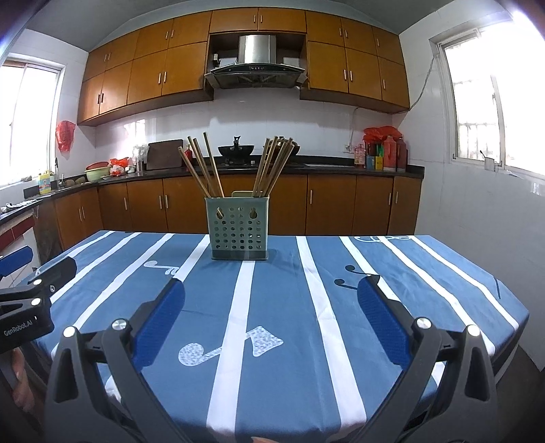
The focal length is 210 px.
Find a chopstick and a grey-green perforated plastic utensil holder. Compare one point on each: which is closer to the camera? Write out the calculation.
Chopstick: pixel (193, 171), depth ≈ 37.4 cm
Grey-green perforated plastic utensil holder: pixel (237, 219), depth ≈ 42.4 cm
Depths: 37.4 < 42.4
Answer: chopstick
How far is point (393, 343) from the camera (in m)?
0.07
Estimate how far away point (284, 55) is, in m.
1.68
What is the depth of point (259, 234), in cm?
43.9
